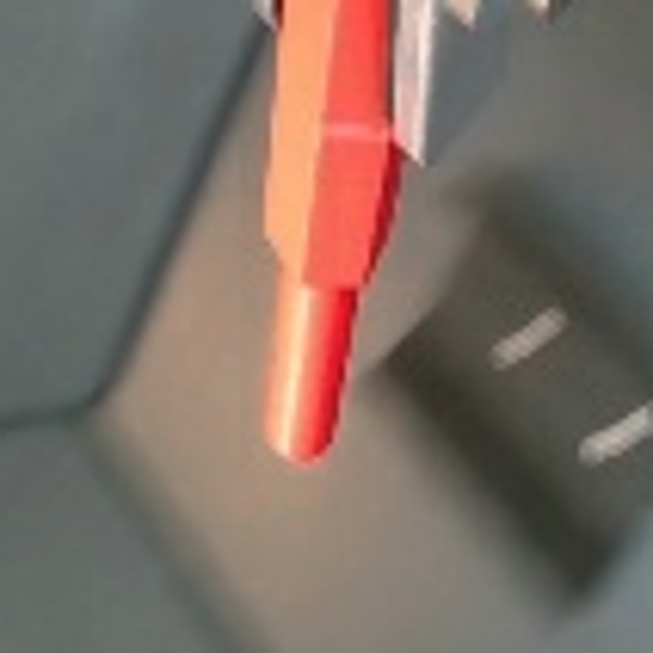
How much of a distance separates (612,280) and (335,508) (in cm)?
16.4

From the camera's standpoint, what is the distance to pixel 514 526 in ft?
1.358

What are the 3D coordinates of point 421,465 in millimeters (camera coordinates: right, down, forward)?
(46, 49, 465)

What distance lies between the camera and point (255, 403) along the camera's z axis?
0.515m

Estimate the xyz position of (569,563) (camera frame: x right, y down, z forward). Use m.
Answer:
(0.102, 0.074, 0.409)

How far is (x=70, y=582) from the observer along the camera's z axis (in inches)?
21.24

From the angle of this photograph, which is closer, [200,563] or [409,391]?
[409,391]

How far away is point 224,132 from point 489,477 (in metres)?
0.206

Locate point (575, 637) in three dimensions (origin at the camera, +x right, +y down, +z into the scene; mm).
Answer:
(109, 101, 428)

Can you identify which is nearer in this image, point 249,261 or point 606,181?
point 606,181

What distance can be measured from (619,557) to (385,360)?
0.395 ft

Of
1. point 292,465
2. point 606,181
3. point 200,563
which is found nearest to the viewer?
point 606,181

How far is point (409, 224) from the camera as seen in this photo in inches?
18.34

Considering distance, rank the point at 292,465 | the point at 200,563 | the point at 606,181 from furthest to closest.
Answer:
the point at 200,563
the point at 292,465
the point at 606,181

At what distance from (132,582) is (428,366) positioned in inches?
7.93

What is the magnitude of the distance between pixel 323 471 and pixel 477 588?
0.296 feet

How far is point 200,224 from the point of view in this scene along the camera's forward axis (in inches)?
20.96

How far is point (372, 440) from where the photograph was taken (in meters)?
0.479

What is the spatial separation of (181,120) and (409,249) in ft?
0.463

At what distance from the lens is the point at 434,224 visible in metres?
0.459

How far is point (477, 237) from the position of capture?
44.7cm

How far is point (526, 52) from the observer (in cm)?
43.4
